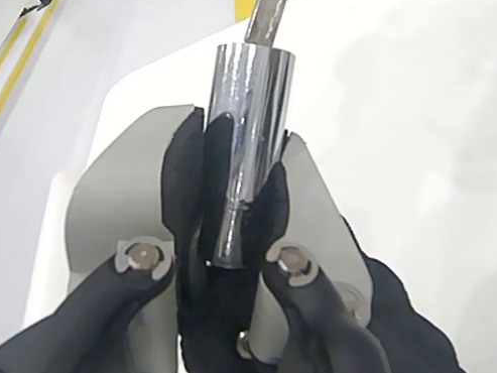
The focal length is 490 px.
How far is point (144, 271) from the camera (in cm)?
8.2
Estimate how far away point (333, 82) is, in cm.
50.7
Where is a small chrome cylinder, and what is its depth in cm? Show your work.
Location: (252, 77)
Endpoints: (227, 267), (256, 44)
Size in the image = √((256 - 227)² + (267 - 44)²) = 225 px
Real size ≈ 5.1 cm
Distance = focal length · real size / size in the image = 490 · 5.1 / 225 = 11.1 cm
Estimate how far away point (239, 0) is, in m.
2.162
